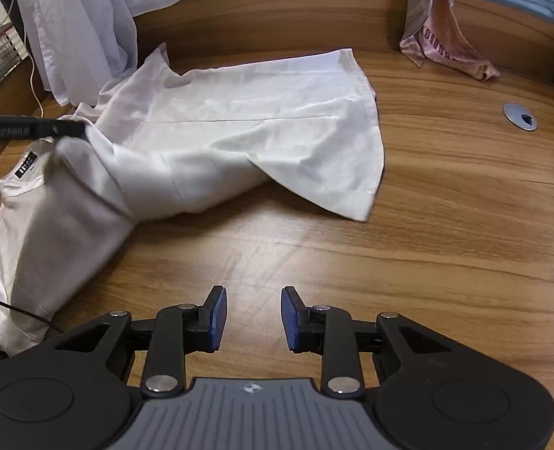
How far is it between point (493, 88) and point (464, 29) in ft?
0.355

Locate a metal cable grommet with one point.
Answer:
(520, 116)

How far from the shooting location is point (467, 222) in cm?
25.9

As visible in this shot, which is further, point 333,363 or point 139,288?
point 139,288

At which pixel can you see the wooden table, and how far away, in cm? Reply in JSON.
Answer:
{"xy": [387, 264], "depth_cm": 24.8}

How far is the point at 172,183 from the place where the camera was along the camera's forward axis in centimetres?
26.8

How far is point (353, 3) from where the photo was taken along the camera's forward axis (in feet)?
1.318

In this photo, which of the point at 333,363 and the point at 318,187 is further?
the point at 318,187

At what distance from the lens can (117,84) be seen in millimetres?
466

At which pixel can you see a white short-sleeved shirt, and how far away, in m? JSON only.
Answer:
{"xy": [220, 126], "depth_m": 0.374}

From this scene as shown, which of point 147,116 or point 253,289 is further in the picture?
point 147,116

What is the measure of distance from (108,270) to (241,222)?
13.9cm

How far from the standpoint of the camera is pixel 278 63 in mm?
432

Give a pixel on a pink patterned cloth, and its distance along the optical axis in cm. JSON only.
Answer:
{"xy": [437, 22], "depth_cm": 37.2}

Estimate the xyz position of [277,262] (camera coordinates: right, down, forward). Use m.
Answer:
(0.000, 0.030, 0.257)

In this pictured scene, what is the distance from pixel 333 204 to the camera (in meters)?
0.281

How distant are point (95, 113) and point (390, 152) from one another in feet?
1.472

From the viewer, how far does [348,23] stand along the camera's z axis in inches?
17.10

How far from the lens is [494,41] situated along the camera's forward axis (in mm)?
376

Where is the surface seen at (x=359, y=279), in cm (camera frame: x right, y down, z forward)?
(6.5, 4.2, 24.3)

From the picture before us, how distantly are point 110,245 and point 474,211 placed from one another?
1.142 ft
